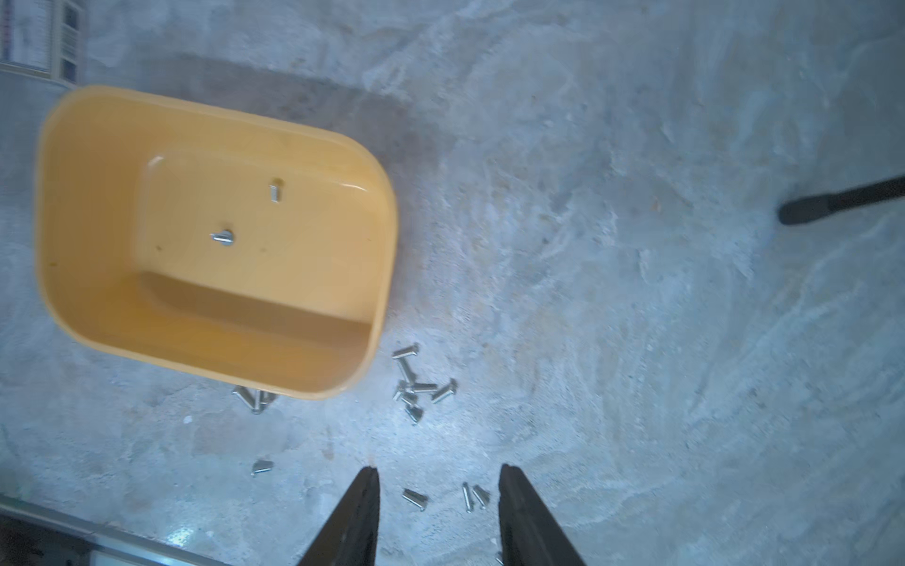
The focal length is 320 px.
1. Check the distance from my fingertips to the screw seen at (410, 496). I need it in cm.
23.2
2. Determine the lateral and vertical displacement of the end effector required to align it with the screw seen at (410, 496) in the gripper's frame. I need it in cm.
left: 2.8, then down: 19.4
